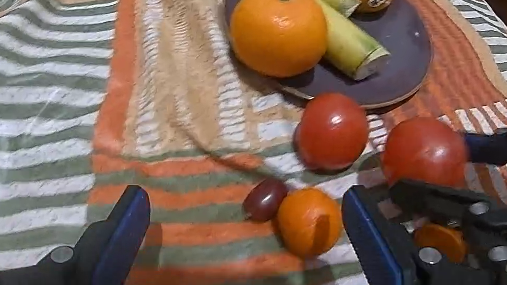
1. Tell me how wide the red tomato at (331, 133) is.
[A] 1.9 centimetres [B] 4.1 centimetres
[B] 4.1 centimetres
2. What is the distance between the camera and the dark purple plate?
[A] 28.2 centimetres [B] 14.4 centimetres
[A] 28.2 centimetres
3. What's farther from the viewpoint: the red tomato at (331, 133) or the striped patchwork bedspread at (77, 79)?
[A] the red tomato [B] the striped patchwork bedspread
[B] the striped patchwork bedspread
